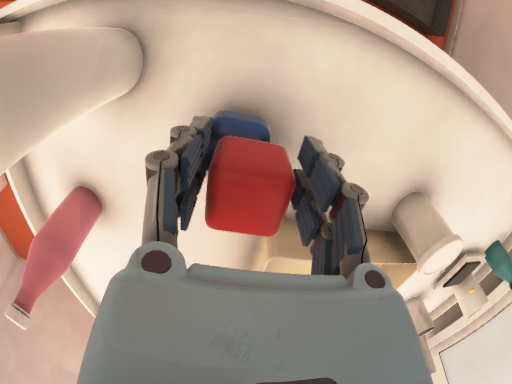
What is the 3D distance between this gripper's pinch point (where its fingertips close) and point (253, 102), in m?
0.066

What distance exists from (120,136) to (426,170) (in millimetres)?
344

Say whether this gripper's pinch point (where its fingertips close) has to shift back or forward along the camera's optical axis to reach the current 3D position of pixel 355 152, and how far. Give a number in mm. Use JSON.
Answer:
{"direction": "forward", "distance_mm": 58}

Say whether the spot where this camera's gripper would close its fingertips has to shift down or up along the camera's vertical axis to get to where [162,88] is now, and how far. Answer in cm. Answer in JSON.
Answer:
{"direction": "up", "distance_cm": 7.2}

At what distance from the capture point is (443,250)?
0.566 ft

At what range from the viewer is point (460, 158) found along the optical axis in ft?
0.678

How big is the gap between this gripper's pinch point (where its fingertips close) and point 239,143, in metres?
0.019

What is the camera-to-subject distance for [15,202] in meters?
1.229

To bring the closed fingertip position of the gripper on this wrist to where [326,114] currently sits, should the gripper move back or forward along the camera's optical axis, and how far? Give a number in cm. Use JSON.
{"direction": "forward", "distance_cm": 3.6}

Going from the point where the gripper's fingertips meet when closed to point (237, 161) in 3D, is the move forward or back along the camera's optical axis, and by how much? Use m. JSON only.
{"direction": "back", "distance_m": 0.028}

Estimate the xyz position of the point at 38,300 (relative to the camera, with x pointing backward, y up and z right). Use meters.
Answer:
(-1.536, -1.287, -2.580)

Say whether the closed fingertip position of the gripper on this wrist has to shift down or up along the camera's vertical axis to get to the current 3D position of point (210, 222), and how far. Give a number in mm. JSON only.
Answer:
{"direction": "down", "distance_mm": 35}

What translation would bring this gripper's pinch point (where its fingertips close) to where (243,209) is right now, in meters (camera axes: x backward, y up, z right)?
(0.020, -0.026, -0.005)

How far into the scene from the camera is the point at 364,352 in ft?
0.123

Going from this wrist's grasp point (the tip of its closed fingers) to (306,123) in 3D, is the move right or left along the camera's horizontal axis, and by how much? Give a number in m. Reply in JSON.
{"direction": "right", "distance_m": 0.046}

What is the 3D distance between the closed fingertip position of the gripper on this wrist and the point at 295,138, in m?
0.070

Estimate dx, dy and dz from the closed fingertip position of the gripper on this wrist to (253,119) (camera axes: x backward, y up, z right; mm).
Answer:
(-16, 39, 0)

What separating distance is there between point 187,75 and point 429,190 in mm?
310

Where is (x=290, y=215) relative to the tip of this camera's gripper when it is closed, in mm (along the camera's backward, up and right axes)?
(-105, -43, 41)

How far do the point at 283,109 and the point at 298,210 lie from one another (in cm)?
9.0
